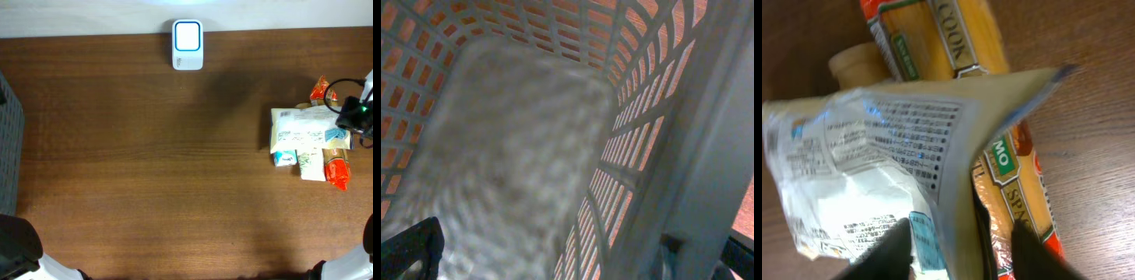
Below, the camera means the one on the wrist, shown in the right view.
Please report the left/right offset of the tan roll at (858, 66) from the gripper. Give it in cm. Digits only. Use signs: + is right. -7.5
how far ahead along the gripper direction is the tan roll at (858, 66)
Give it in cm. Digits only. 11.6
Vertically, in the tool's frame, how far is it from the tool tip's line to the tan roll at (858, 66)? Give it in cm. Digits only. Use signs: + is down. -4.3
